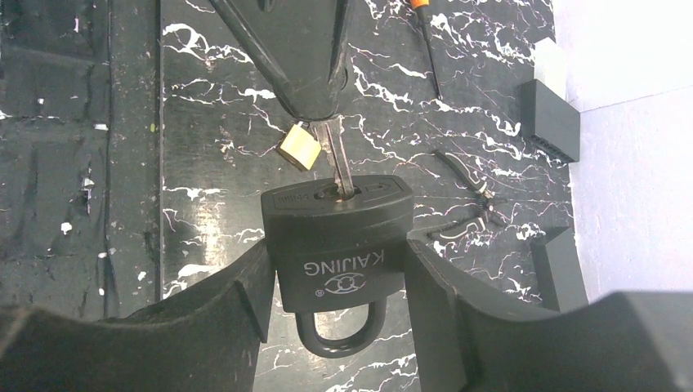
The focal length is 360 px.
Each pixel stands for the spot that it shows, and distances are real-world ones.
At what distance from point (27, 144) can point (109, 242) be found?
0.276 feet

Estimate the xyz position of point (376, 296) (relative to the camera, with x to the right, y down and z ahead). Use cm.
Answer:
(1.2, 3.9, 14.1)

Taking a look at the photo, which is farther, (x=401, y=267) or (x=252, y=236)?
(x=252, y=236)

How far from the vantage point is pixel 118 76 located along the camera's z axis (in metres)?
0.278

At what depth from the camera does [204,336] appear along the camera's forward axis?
0.069 meters

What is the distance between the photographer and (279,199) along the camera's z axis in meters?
0.130

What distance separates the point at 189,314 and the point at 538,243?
0.608 m

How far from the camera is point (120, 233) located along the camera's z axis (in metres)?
0.267

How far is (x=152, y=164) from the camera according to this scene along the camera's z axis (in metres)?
0.283

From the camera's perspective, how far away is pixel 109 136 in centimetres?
26.9

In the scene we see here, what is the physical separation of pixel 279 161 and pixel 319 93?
239 mm

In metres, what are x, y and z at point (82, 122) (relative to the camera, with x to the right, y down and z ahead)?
(-0.196, -0.057, 0.259)

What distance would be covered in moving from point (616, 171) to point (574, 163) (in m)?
0.072

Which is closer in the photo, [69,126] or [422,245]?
[422,245]

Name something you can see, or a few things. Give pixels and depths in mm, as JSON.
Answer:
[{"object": "key", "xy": [337, 167], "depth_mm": 126}, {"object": "padlock", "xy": [339, 237], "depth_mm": 124}]

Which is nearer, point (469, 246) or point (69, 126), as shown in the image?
point (69, 126)

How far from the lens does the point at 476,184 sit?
49.6cm

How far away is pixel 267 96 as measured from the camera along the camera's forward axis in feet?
1.116
